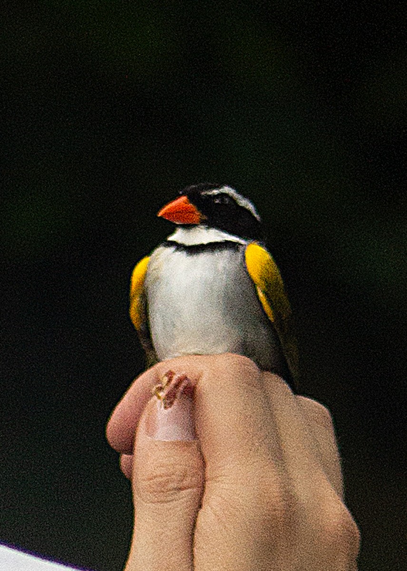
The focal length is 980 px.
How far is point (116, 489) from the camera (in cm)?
39.3
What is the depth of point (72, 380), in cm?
39.1
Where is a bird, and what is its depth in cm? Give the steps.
Position in the image: (213, 285)
Edges: (177, 196), (292, 386)
Size in pixels = √((292 - 177)² + (386 - 196)²) = 222 px
Physical size ≈ 6.9 cm
Distance from the camera = focal length × physical size / size in pixels = 980 × 6.9 / 222 = 30.5 cm
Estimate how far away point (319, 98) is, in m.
0.36
